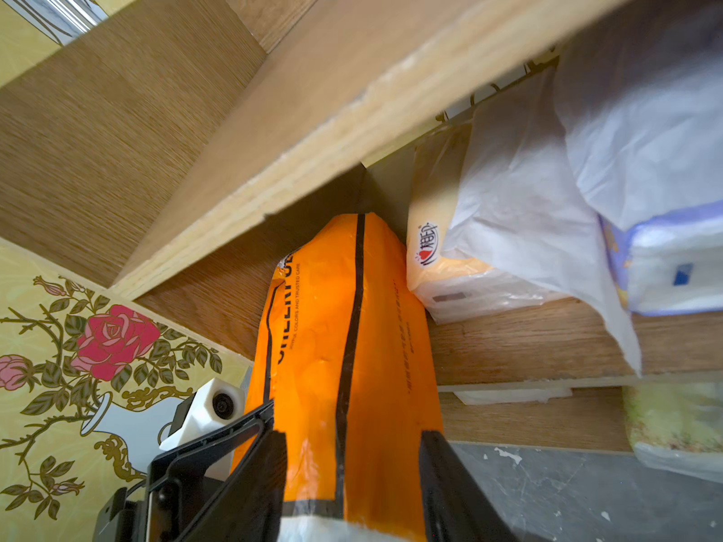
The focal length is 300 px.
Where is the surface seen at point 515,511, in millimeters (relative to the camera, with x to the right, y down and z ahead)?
(132, 194, 268)

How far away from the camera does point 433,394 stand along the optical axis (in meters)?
0.151

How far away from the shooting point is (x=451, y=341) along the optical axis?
0.194m

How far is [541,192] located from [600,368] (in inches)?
3.15

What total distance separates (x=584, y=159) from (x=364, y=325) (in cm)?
10.4

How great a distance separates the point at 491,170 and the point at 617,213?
6.5cm

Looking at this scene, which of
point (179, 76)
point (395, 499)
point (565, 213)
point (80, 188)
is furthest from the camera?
point (179, 76)

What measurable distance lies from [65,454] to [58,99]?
56.0 cm

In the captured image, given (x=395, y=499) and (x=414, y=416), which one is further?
(x=414, y=416)

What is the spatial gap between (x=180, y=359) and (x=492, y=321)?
2.054ft

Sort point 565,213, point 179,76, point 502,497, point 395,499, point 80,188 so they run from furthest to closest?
point 502,497
point 179,76
point 80,188
point 565,213
point 395,499

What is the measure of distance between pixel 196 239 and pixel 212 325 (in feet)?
0.347

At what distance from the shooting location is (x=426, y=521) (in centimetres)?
8.7

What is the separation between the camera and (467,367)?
0.180 meters

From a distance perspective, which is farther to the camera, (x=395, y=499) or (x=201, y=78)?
(x=201, y=78)

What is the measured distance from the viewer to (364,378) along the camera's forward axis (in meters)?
0.119

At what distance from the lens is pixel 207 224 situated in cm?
9.5

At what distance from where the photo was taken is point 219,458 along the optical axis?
0.504 feet

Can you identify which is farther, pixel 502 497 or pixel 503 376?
pixel 502 497

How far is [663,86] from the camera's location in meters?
0.107

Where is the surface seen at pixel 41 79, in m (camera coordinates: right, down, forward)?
(-0.160, -0.089, 0.145)

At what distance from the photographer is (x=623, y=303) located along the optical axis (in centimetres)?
12.9

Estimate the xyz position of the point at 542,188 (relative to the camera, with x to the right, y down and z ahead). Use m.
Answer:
(0.079, -0.034, 0.137)
